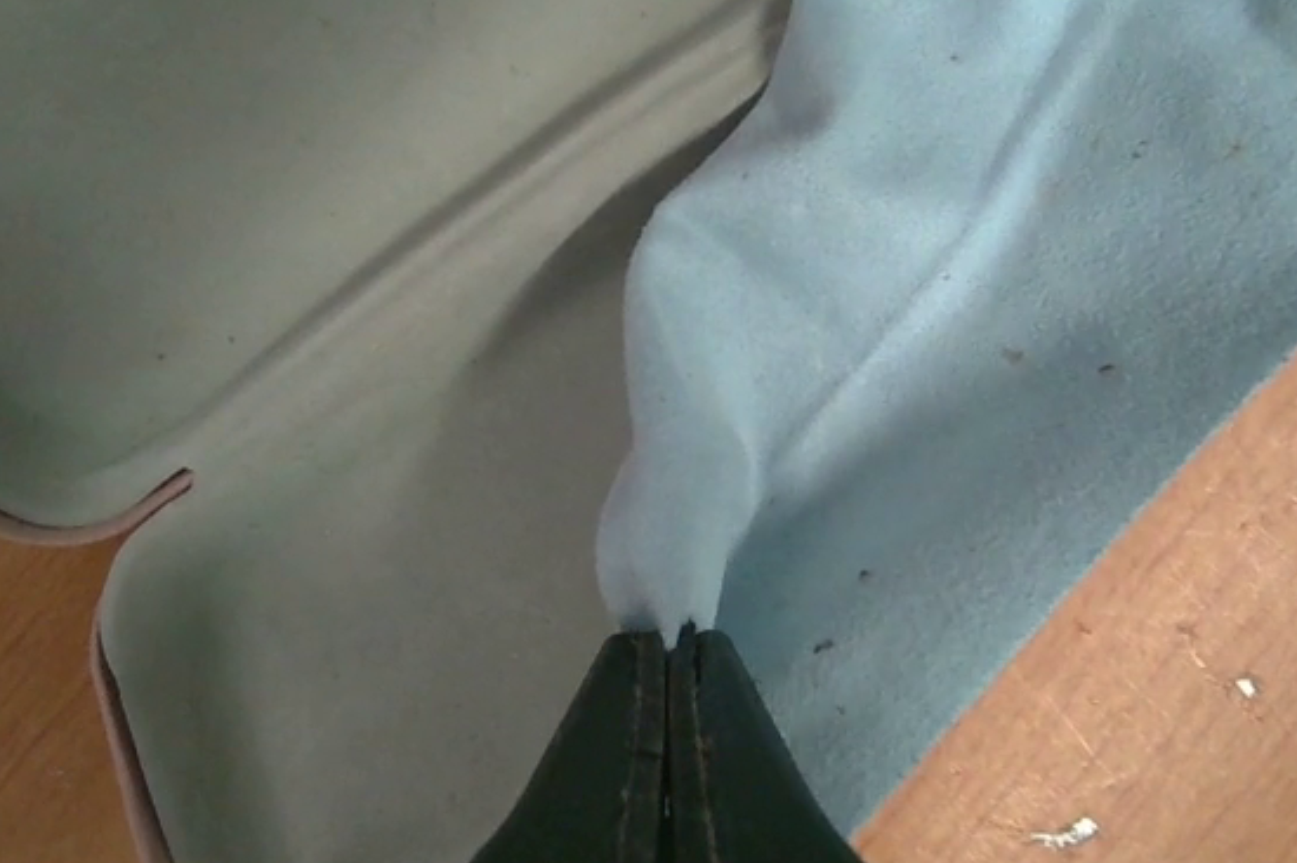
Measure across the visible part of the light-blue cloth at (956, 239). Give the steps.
Physical size ≈ 6.5 cm
Edge pixels: (773, 72), (1189, 452)
Size in pixels = sqrt((1189 - 773)^2 + (452 - 72)^2) = 563 px
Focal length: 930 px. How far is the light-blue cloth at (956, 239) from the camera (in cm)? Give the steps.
Distance from the camera = focal length * physical size / size in pixels = 930 * 6.5 / 563 = 10.7 cm
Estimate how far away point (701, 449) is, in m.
0.105
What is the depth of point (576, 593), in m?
0.122
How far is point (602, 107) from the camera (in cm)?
12.8
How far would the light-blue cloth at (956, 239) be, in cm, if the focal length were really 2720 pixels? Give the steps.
Distance from the camera = focal length * physical size / size in pixels = 2720 * 6.5 / 563 = 31.4 cm
